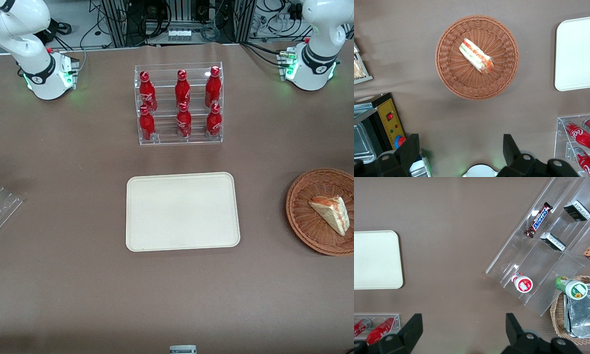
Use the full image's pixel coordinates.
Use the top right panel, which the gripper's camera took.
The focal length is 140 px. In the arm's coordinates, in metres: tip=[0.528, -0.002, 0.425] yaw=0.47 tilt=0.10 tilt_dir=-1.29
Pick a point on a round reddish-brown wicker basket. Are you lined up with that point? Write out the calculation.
Round reddish-brown wicker basket: at (450, 73)
Spot straight below the gripper: (471, 76)
Offset right in the picture ~ -0.080 m
Offset up in the picture ~ 0.009 m
Picture right, in the arm's axes = (cos(yaw), sin(yaw)) = (cos(0.47), sin(0.47)) = (0.892, 0.453)
Picture up, in the arm's axes = (-sin(yaw), cos(yaw)) = (-0.453, 0.892)
Move = offset right * picture right + offset up * picture up = -0.080 * (0.892, 0.453) + 0.009 * (-0.453, 0.892) = (-0.075, -0.028) m
Target = tip + move = (0.528, -0.002) + (-0.075, -0.028) = (0.453, -0.030) m
Length of the move = sqrt((-0.075)**2 + (-0.028)**2) = 0.080 m
Lined up (within 0.02 m)? 0.080 >= 0.02, so no
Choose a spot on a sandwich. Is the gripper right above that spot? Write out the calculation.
Sandwich: at (475, 55)
Spot straight below the gripper: (471, 76)
Offset right in the picture ~ 0.018 m
Offset up in the picture ~ 0.080 m
Picture right, in the arm's axes = (cos(yaw), sin(yaw)) = (cos(0.47), sin(0.47)) = (0.892, 0.453)
Picture up, in the arm's axes = (-sin(yaw), cos(yaw)) = (-0.453, 0.892)
Move = offset right * picture right + offset up * picture up = 0.018 * (0.892, 0.453) + 0.080 * (-0.453, 0.892) = (-0.020, 0.080) m
Target = tip + move = (0.528, -0.002) + (-0.020, 0.080) = (0.508, 0.078) m
Length of the move = sqrt((-0.020)**2 + 0.080**2) = 0.082 m
Lined up (within 0.02 m)? 0.082 >= 0.02, so no
